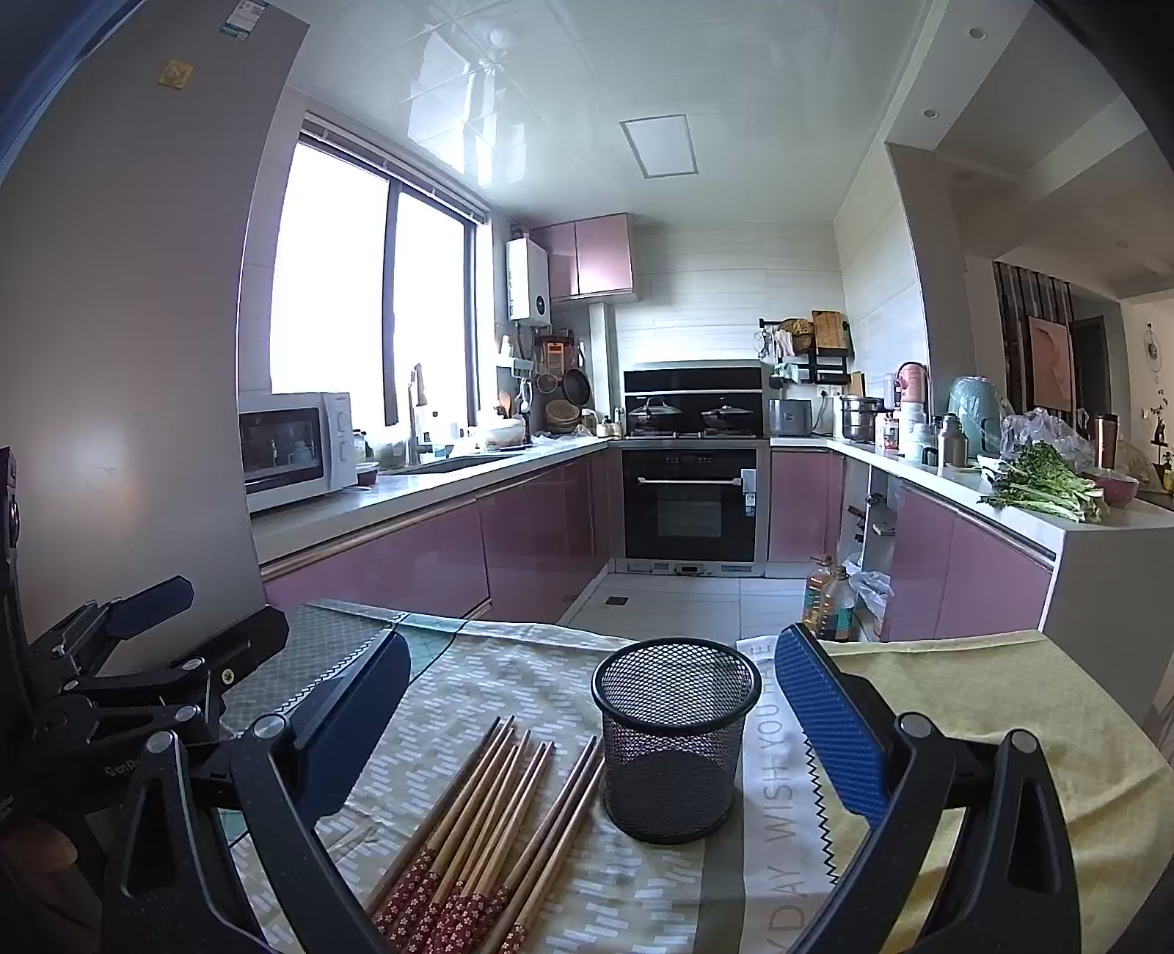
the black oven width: 75.6 centimeters.
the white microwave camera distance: 87.8 centimeters.
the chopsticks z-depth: 22.3 centimeters.
